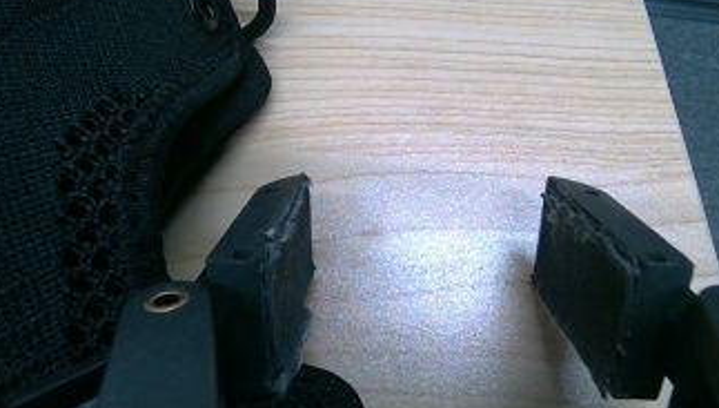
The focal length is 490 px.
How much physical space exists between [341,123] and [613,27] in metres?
0.10

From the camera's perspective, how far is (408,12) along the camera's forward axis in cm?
15.6

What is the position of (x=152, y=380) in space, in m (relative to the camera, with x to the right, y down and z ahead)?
(-0.022, 0.018, 0.052)

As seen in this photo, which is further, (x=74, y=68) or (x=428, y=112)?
(x=428, y=112)

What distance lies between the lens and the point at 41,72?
0.09 meters

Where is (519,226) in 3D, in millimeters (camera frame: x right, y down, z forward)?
(41, 6, 122)

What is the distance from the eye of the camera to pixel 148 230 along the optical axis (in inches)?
3.78

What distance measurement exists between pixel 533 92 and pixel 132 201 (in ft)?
0.36

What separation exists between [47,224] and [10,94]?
22 mm

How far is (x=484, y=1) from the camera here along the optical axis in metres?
0.16

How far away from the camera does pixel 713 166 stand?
2.542 feet

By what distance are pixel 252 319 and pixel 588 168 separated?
0.10 metres

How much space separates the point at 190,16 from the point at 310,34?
45 mm

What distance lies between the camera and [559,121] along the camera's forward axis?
136 millimetres

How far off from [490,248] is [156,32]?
0.09 meters

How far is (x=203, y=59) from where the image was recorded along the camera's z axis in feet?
0.39

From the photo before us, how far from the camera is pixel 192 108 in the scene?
0.11 metres

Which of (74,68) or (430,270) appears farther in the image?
(430,270)

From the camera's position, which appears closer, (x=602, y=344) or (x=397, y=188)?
(x=602, y=344)

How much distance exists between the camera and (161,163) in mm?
103

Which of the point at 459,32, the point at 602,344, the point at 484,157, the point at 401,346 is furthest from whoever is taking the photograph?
the point at 459,32

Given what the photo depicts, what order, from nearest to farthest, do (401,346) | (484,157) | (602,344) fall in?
(602,344) → (401,346) → (484,157)

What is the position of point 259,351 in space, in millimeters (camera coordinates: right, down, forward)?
(-14, 21, 72)
